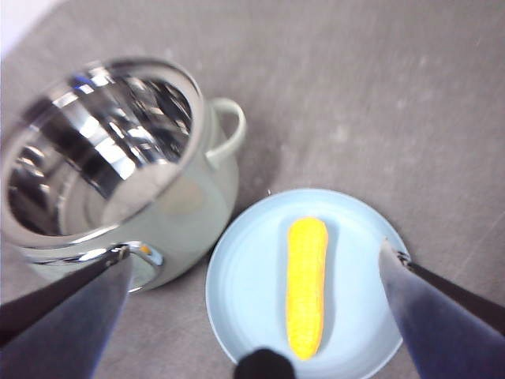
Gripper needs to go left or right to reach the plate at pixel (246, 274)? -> Looks like left.
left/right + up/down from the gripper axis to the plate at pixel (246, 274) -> Move 1.2 centimeters left and 14.9 centimeters down.
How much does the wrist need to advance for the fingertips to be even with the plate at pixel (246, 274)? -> About 20.3 centimeters, forward only.
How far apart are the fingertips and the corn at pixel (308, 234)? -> That's about 22.2 centimeters.
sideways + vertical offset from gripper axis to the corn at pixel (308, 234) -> Shift 4.9 centimeters right and 9.7 centimeters down.
